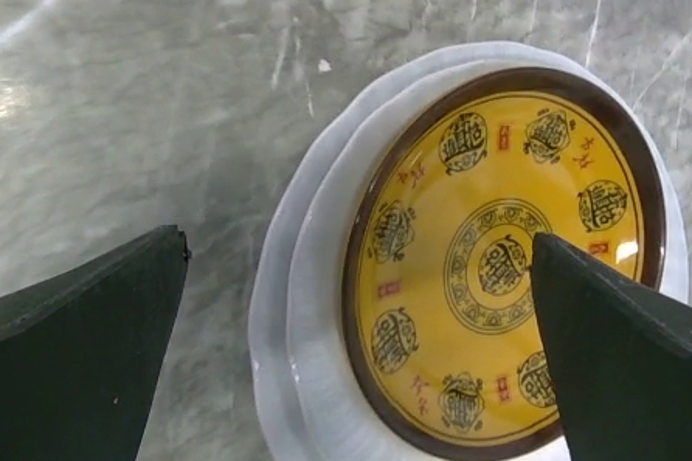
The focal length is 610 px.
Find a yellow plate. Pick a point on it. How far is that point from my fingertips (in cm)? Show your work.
Where the fingertips would meet: pixel (356, 244), depth ≈ 14.9 cm
Yellow plate: pixel (523, 152), depth ≈ 23.8 cm
Ahead = object depth − fingertip depth = 23.8 − 14.9 = 8.9 cm
Right of the fingertips ≈ 6.2 cm
Down from the fingertips ≈ -2.5 cm
Distance = √(ahead² + right² + down²) = √(8.9² + 6.2² + (-2.5)²) = 11.1 cm
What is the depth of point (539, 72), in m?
0.219
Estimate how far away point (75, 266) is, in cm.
20.6
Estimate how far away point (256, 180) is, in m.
0.235
